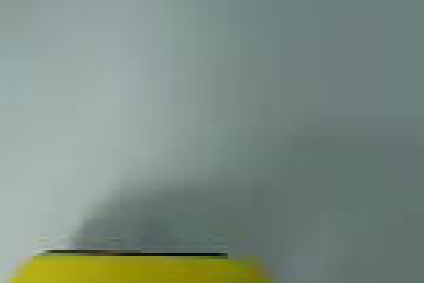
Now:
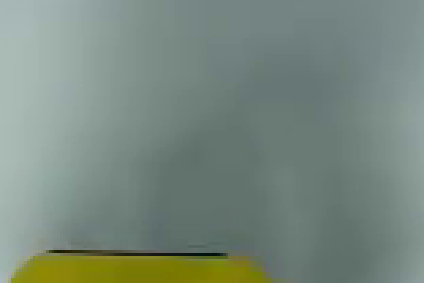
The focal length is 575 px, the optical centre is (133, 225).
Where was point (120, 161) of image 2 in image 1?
out of view
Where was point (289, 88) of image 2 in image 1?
out of view
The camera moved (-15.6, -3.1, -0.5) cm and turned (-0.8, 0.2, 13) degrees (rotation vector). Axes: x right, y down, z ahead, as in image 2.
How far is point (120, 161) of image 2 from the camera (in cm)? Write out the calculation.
Same point in image 1: out of view, so can't triangulate
Depth by eye ≈ 15.2 cm
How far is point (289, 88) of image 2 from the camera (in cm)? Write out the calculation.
Same point in image 1: out of view, so can't triangulate
Depth by eye ≈ 15.1 cm
